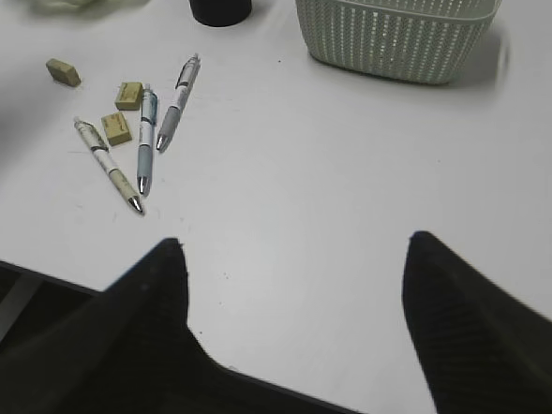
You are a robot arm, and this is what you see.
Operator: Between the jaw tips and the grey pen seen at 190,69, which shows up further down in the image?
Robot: The jaw tips
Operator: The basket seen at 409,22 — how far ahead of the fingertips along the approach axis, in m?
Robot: About 0.349 m
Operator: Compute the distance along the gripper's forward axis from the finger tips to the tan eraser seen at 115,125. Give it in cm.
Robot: About 33.7 cm
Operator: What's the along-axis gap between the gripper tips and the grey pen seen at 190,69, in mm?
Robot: About 418 mm
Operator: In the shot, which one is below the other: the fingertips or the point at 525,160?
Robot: The fingertips
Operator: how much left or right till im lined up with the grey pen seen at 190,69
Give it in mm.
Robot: Left by 111 mm
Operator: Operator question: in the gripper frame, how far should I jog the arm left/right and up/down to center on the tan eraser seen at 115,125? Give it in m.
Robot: Left by 0.172 m, down by 0.074 m
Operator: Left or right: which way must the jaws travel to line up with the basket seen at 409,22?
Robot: Right
